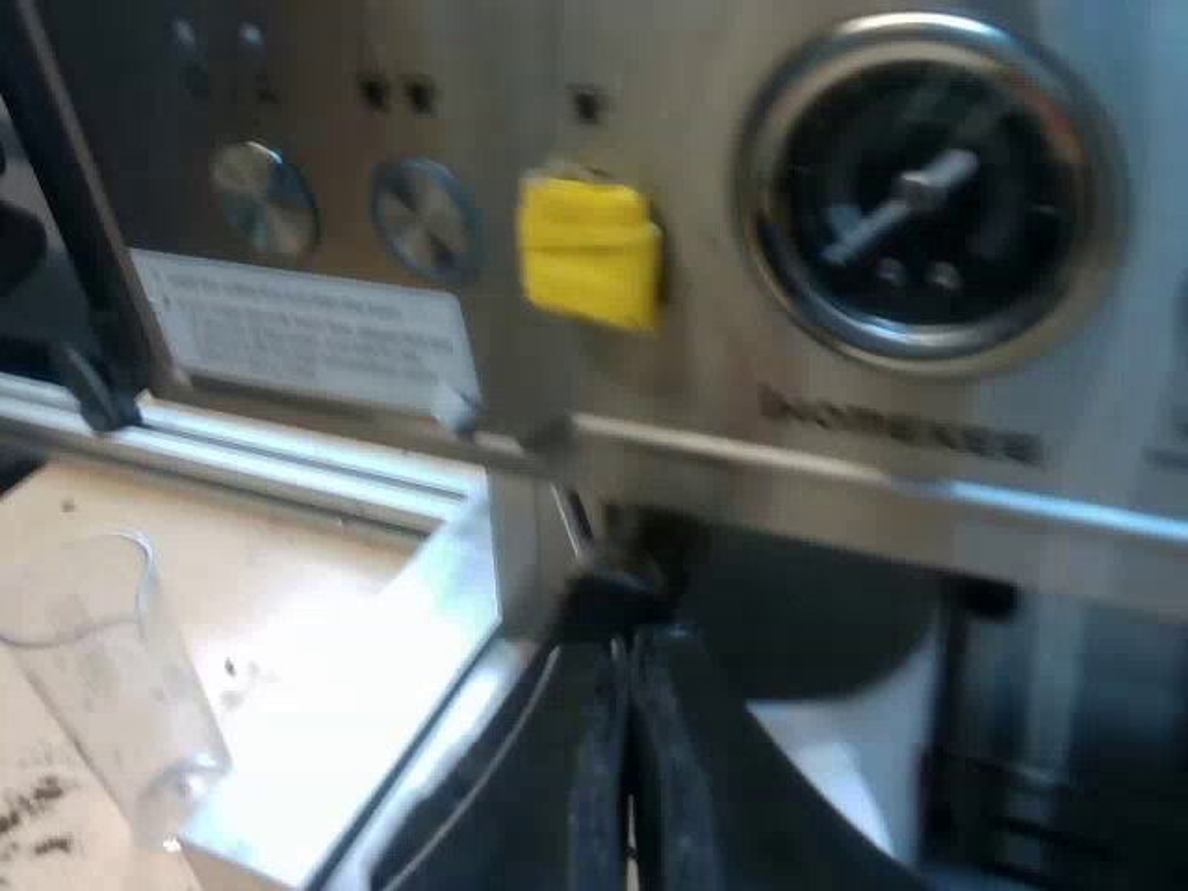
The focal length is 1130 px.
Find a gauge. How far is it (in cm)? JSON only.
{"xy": [925, 184], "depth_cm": 14.6}
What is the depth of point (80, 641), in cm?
35.0
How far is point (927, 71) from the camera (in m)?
0.136
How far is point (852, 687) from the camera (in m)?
0.259
